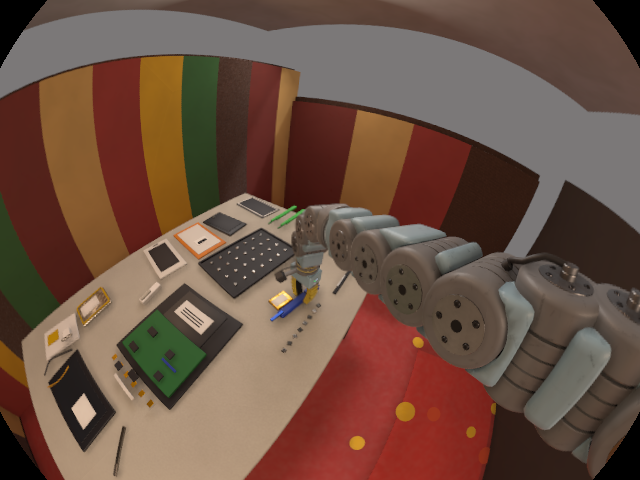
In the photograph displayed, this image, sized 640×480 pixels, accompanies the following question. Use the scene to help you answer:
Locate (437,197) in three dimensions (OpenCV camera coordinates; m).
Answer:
(1.008, -0.365, 1.670)

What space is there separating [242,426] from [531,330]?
0.558m

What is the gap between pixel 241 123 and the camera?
4.852 feet

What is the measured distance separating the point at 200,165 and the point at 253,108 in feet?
2.121

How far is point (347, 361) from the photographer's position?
48.70 inches

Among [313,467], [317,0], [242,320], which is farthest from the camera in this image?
[317,0]

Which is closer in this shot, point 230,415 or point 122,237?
point 230,415

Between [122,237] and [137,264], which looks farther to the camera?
[122,237]

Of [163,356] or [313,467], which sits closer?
[163,356]

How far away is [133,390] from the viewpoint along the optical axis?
327 mm

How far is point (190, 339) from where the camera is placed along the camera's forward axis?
1.632 ft

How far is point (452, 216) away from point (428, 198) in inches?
10.73

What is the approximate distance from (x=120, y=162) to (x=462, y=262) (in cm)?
143.8

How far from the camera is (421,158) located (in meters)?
1.589

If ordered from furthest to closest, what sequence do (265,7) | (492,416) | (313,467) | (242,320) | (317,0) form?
(265,7), (317,0), (492,416), (313,467), (242,320)

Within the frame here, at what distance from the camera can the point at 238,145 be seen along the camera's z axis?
1.564 metres

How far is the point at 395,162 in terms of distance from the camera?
67.65 inches

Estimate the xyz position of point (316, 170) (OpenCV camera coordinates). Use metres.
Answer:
(-0.035, -0.701, 2.134)

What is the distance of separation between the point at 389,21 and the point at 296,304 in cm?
215.2

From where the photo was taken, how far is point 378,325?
1.490 metres

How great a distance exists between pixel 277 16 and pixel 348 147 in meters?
1.527

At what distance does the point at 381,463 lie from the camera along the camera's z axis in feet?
2.274

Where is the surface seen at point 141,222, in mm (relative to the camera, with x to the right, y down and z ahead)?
(-1127, -111, 1059)
